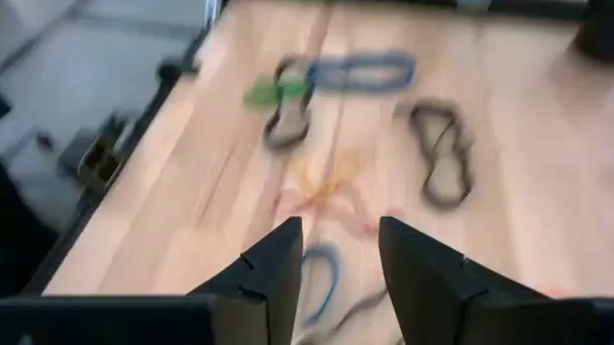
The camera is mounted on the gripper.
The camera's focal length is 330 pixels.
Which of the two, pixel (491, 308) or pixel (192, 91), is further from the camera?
Between pixel (491, 308) and pixel (192, 91), the object deeper in the scene is pixel (192, 91).
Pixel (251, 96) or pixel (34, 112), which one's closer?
Out of pixel (34, 112) and pixel (251, 96), closest to the camera is pixel (251, 96).
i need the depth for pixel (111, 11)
From the viewpoint of this photo, pixel (111, 11) is 209.6 centimeters away.
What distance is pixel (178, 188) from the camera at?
The z-distance from the camera to pixel (178, 188) is 34.2 centimeters.
